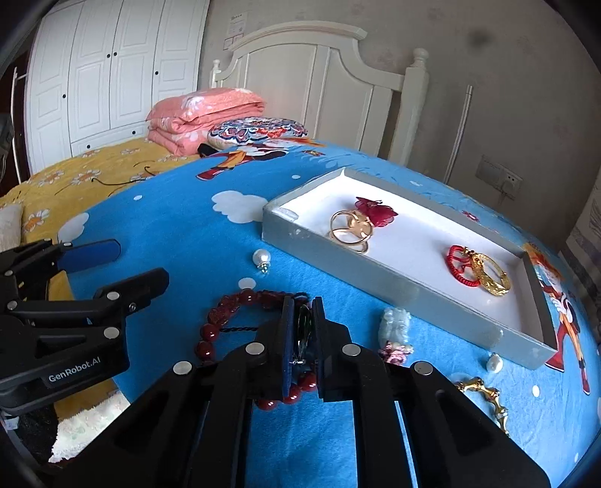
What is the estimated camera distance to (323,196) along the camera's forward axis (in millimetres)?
270

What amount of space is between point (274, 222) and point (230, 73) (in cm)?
162.8

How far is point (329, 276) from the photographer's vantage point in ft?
0.584

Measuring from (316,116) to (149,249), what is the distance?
0.991 meters

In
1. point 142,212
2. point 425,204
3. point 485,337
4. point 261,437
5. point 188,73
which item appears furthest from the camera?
point 188,73

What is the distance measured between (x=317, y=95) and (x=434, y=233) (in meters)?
0.927

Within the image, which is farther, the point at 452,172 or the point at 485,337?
the point at 452,172

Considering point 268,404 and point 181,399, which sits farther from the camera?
point 268,404

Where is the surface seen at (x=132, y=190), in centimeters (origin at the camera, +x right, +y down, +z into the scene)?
(-24.3, -8.3, 26.0)

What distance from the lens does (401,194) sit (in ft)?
0.905

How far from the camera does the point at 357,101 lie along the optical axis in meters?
0.776

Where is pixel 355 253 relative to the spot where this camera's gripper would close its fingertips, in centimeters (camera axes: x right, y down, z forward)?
(3.5, -3.3, 2.6)

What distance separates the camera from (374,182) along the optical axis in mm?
289

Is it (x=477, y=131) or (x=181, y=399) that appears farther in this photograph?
(x=477, y=131)

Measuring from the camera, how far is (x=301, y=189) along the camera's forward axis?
0.226m

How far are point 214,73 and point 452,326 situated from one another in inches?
78.61

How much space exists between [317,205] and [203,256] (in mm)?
138

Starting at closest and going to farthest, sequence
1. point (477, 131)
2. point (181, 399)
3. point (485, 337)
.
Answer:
point (181, 399)
point (485, 337)
point (477, 131)

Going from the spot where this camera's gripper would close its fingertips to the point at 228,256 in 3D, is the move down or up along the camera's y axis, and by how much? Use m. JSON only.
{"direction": "up", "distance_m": 0.030}

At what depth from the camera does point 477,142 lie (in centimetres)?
56.6

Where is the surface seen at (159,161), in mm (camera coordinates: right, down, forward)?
(-628, -380, 832)

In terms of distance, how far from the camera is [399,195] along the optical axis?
0.910 ft

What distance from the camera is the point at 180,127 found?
0.854m

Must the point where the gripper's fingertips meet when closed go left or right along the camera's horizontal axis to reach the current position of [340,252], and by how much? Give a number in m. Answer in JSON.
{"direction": "right", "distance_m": 0.026}

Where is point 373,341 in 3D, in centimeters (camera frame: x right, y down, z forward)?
(4.6, 6.0, 13.5)

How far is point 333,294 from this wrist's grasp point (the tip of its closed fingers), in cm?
4.1

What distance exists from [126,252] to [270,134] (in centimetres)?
63.3
